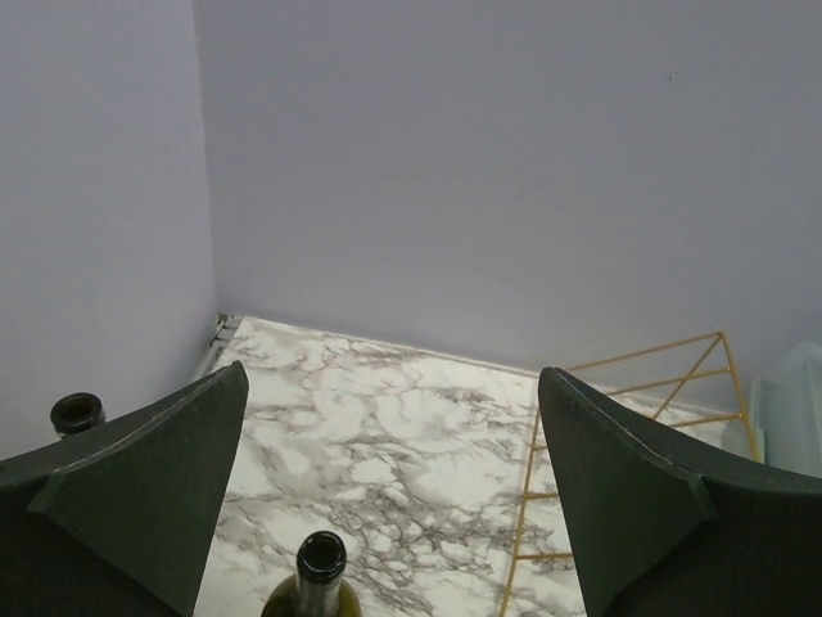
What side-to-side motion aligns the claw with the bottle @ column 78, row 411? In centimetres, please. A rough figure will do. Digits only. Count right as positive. -22
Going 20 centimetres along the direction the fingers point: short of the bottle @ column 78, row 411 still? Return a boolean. false
